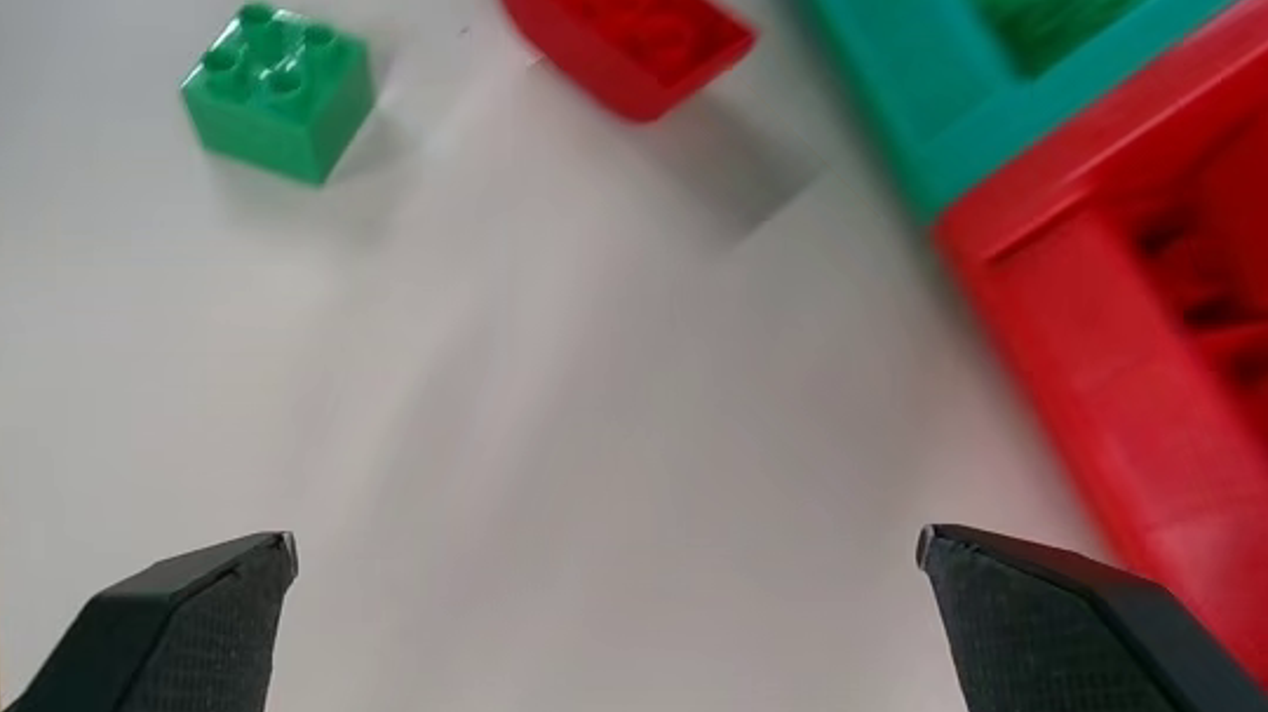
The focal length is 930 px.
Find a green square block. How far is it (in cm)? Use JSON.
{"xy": [280, 90], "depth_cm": 21.3}
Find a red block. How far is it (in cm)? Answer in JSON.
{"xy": [621, 12], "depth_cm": 22.4}
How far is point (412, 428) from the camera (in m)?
0.203
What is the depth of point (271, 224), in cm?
22.5
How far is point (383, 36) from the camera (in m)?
0.254
